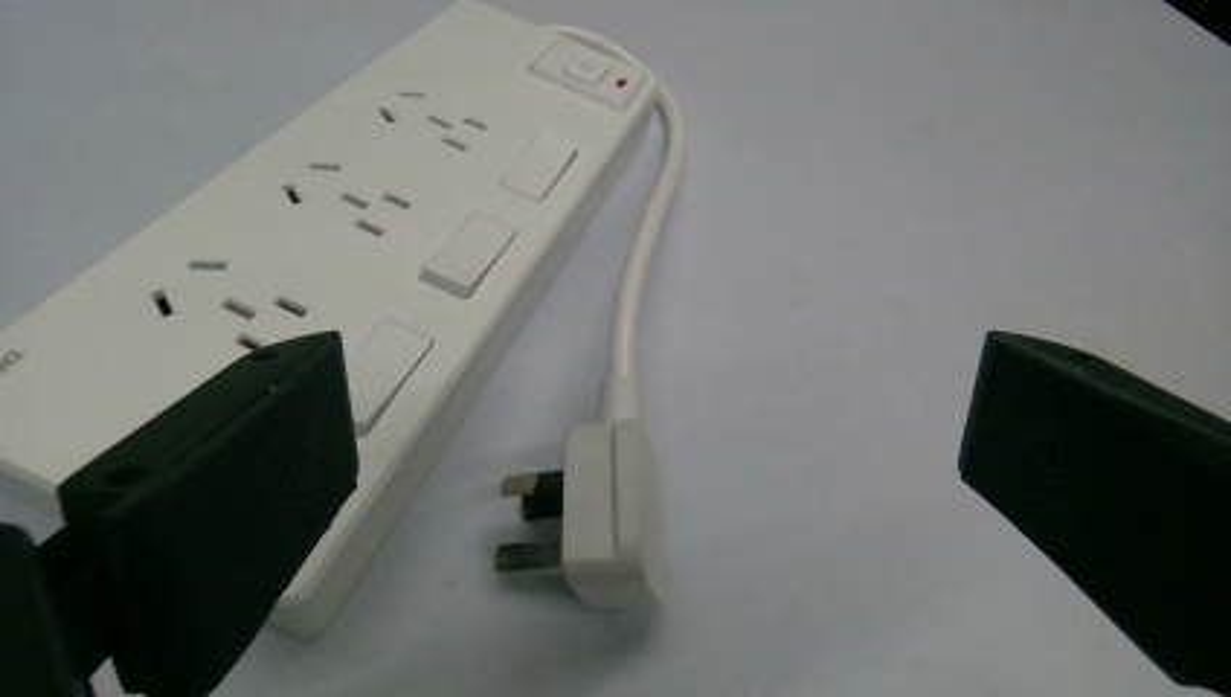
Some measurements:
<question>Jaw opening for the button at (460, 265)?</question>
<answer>about 1.3 centimetres</answer>
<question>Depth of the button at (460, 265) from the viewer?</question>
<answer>about 16.2 centimetres</answer>
